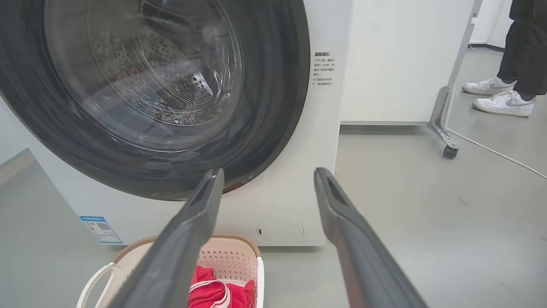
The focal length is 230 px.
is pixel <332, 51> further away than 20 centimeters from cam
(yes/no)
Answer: Yes
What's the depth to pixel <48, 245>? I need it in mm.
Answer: Roughly 714 millimeters
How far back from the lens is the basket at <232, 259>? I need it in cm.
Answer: Roughly 47.8 centimeters
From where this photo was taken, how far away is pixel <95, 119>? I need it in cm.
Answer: Roughly 41.1 centimeters
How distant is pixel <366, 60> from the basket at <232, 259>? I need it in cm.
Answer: Roughly 85.3 centimeters
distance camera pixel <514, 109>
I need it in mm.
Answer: Roughly 1228 millimeters
